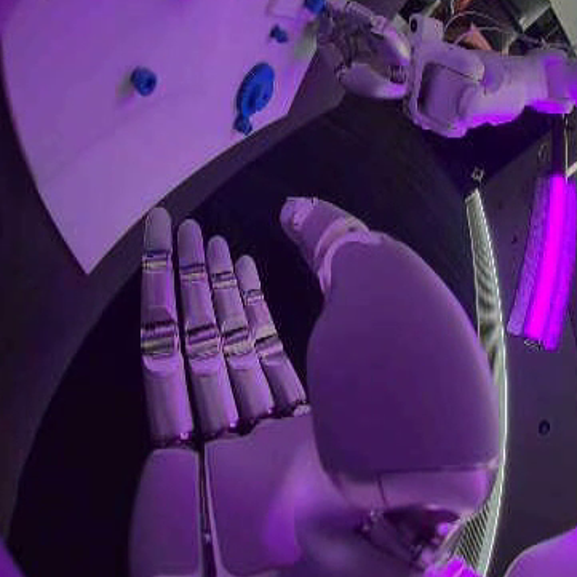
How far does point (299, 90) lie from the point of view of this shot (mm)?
~360 mm.
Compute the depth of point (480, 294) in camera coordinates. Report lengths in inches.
~51.0 in.
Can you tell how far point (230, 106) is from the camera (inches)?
~8.8 in.
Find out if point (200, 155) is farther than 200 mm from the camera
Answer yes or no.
Yes.
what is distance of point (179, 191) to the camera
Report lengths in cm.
~26.8 cm.
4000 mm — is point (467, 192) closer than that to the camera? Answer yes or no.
Yes.
